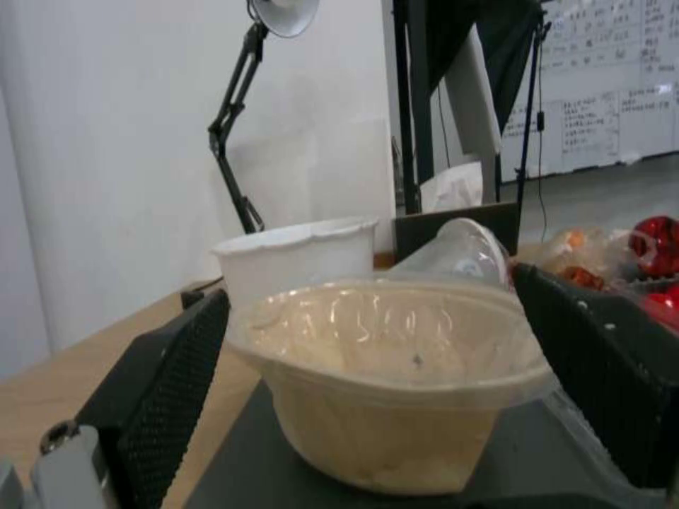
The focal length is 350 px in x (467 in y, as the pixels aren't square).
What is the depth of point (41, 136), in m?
0.819
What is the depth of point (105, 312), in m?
0.864
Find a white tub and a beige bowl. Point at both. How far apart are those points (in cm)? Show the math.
White tub: at (297, 257), depth ≈ 36.9 cm
Beige bowl: at (382, 396), depth ≈ 13.6 cm
Offset across the image ≈ 7.4 cm
Depth offset = 36.9 - 13.6 = 23.3 cm
Straight-line distance = √(offset across the image² + depth offset²) = √(7.4² + 23.3²) = 24.4 cm
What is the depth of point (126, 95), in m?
0.787
